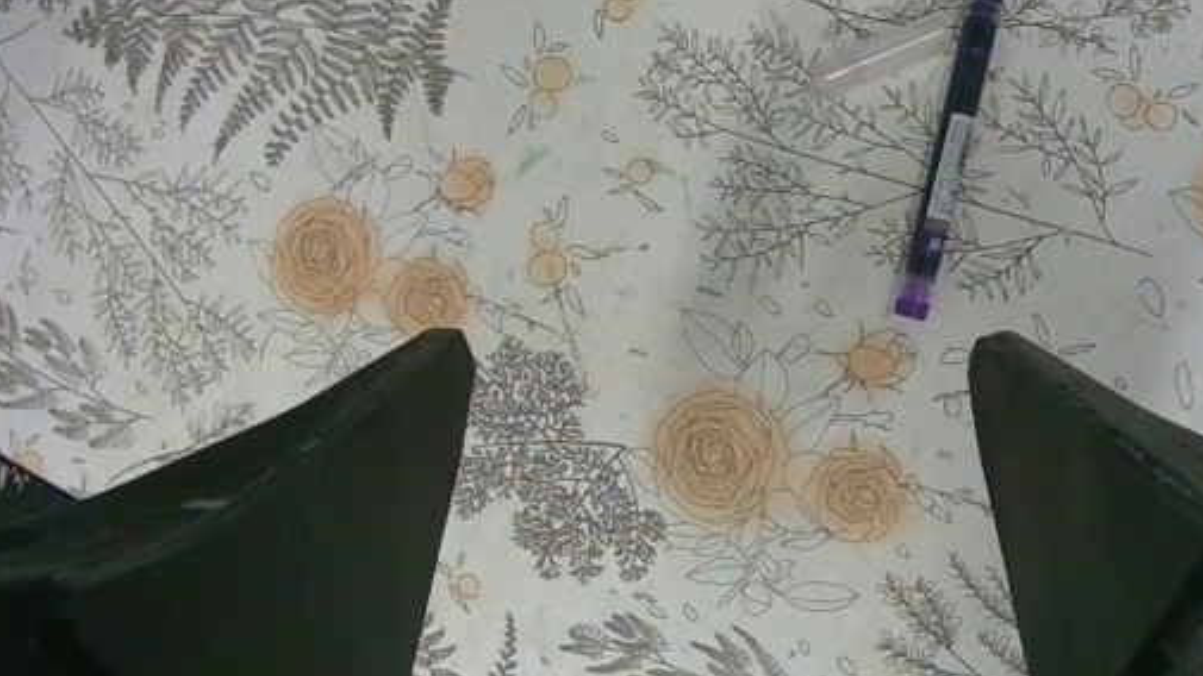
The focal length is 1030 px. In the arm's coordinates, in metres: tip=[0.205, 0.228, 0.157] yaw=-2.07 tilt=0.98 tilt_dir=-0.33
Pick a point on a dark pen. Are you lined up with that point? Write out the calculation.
Dark pen: at (951, 124)
Where the gripper would land, going straight down: (858, 339)
Offset right in the picture ≈ 0.028 m
Offset up in the picture ≈ 0.060 m
Picture right, in the arm's axes = (cos(yaw), sin(yaw)) = (cos(-2.07), sin(-2.07)) = (-0.479, -0.878)
Picture up, in the arm's axes = (-sin(yaw), cos(yaw)) = (0.878, -0.479)
Move = offset right * picture right + offset up * picture up = 0.028 * (-0.479, -0.878) + 0.060 * (0.878, -0.479) = (0.039, -0.053) m
Target = tip + move = (0.205, 0.228) + (0.039, -0.053) = (0.244, 0.175) m
Length of the move = sqrt(0.039^2 + (-0.053)^2) = 0.066 m
Lined up (within 0.02 m)? 0.066 >= 0.02, so no
